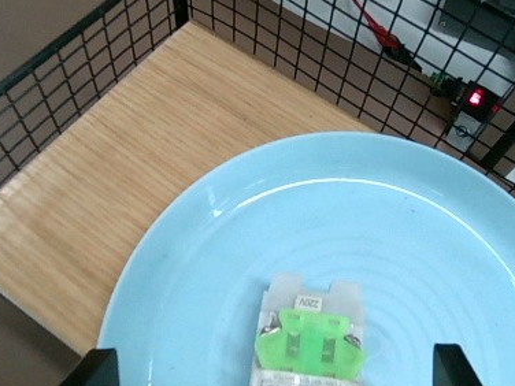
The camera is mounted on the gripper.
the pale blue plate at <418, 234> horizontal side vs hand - Right.
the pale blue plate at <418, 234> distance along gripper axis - 67 mm.
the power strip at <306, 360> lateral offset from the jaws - 8 mm to the right.
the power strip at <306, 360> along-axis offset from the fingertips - 8 mm.
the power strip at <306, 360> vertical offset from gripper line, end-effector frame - 5 mm down.
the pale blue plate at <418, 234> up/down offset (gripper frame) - 23 mm up.
